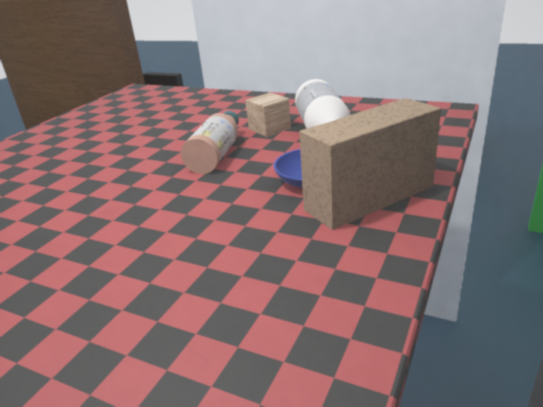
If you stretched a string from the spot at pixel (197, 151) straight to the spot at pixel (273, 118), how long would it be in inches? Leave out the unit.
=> 6.6
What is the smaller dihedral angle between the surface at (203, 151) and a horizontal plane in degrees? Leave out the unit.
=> 90
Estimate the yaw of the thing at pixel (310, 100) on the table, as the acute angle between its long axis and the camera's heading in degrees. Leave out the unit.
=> 3
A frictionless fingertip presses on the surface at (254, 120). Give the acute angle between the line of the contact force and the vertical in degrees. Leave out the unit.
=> 90
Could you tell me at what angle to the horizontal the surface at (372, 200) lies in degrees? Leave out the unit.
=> 90
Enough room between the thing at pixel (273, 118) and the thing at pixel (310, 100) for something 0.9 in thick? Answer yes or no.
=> No.
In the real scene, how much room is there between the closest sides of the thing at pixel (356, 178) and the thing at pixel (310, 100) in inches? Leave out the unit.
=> 3.7
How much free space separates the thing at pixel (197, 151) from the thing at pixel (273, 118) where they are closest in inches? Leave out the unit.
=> 0.9
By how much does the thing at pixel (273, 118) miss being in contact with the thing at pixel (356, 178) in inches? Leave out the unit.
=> 9.1
